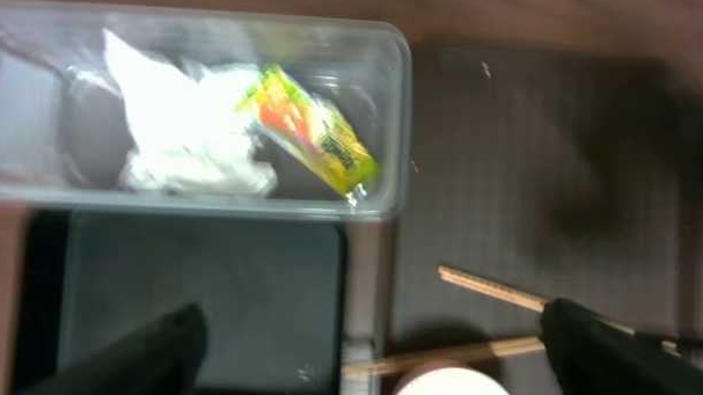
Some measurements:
Tell me the sideways offset of the snack wrapper near x=302, y=121 relative to the end effector. left by 61 mm
What is the forward (approach-axis) distance from the jaw tips to the snack wrapper near x=302, y=121? 257 mm
